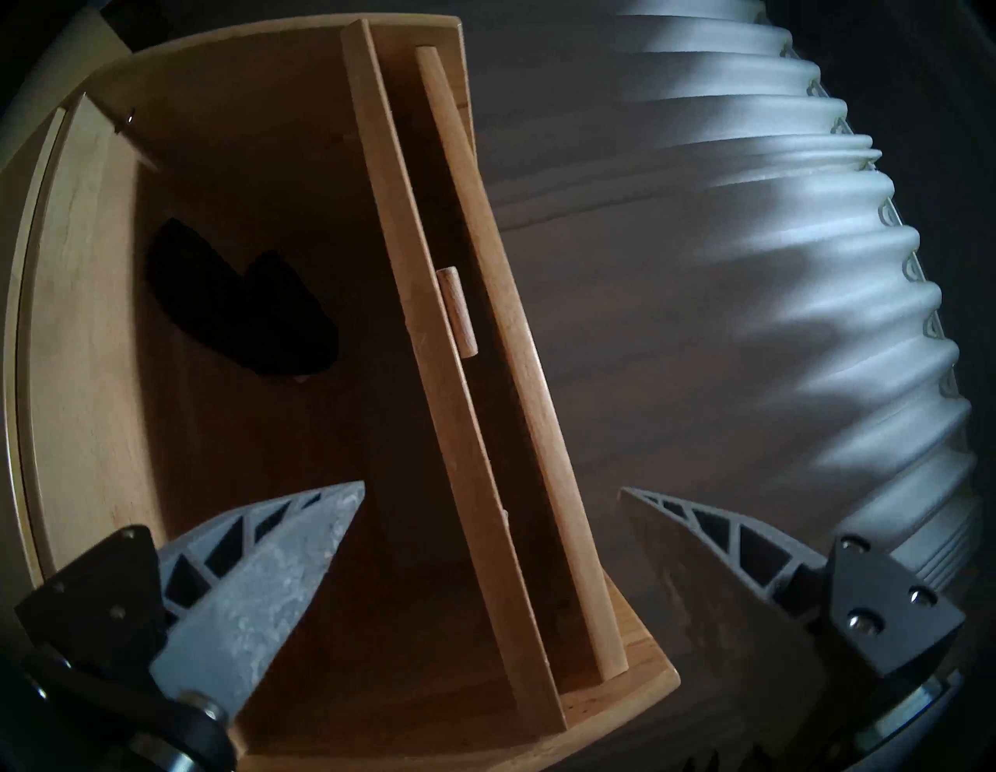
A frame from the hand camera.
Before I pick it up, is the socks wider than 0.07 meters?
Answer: Yes.
